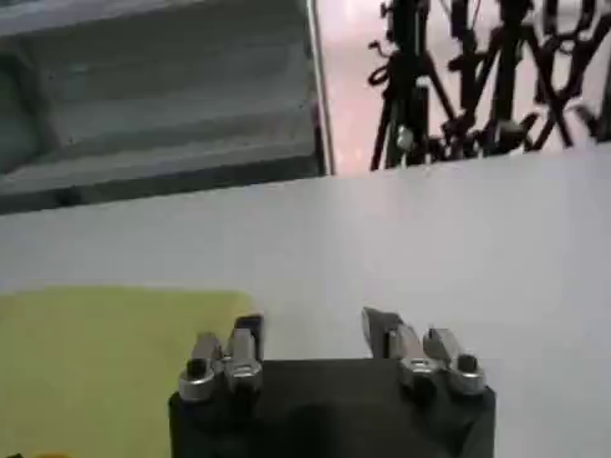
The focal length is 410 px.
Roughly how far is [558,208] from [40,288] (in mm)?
507

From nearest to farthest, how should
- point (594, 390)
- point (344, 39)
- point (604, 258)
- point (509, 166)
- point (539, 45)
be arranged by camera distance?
point (594, 390) → point (604, 258) → point (509, 166) → point (539, 45) → point (344, 39)

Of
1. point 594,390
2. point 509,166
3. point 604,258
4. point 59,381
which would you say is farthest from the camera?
point 509,166

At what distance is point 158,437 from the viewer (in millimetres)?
226

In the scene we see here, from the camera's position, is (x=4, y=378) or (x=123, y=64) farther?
(x=123, y=64)

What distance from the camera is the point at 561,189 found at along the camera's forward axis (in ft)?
1.405

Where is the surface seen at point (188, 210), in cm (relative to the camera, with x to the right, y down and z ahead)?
(-14.9, -2.3, 52.7)

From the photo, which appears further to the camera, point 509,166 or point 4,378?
point 509,166

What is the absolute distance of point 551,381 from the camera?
0.221 m

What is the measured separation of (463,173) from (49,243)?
1.684 ft

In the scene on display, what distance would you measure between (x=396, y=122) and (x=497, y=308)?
2.777ft

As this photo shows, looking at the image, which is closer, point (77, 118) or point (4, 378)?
point (4, 378)

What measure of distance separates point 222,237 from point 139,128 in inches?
42.83

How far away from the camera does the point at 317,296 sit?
1.055 ft

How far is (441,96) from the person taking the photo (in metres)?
1.090

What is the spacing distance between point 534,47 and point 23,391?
48.33 inches

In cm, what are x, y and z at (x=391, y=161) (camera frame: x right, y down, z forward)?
(22.3, -17.5, 107.4)

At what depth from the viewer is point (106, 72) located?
1.301 m

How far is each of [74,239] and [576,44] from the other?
1.310m

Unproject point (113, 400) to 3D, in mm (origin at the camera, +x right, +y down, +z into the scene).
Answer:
(-120, 107, 255)

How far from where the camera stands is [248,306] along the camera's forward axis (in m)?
0.323

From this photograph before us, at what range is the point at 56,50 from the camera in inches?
50.51

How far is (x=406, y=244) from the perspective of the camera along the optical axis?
374mm
